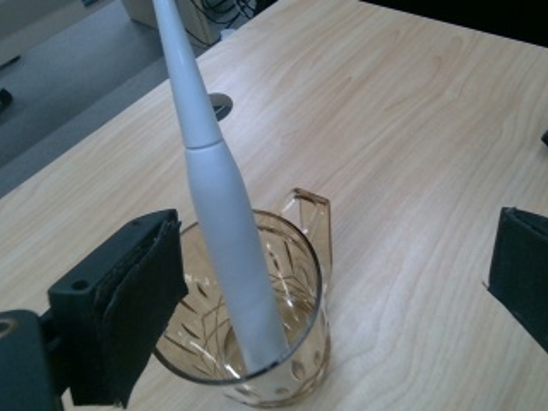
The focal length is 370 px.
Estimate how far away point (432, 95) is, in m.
0.348
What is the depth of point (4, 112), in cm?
140.2
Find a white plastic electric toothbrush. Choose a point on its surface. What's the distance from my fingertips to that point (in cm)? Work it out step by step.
Where the fingertips would meet: pixel (330, 226), depth ≈ 11.2 cm
White plastic electric toothbrush: pixel (220, 194), depth ≈ 14.5 cm
Forward = object depth - fingertip depth = 14.5 - 11.2 = 3.3 cm
Right of the fingertips ≈ -4.0 cm
Down from the fingertips ≈ -1.1 cm
Distance = √(forward² + right² + down²) = √(3.3² + (-4.0)² + (-1.1)²) = 5.3 cm
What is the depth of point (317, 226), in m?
0.196
